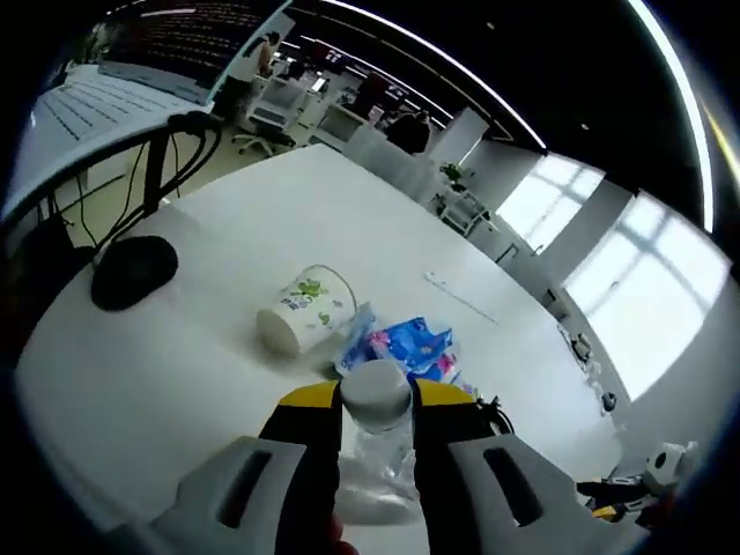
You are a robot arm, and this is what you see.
Give the blue packet's coordinates in the camera frame, in cm, with axes x right, y down, z forward.
=> (3.6, 8.5, 27.9)
Locate the paper cup in 3D relative to the camera. Output x, y, z in cm, where the axes are x right, y down, z forward.
=> (-6.0, 2.9, 19.3)
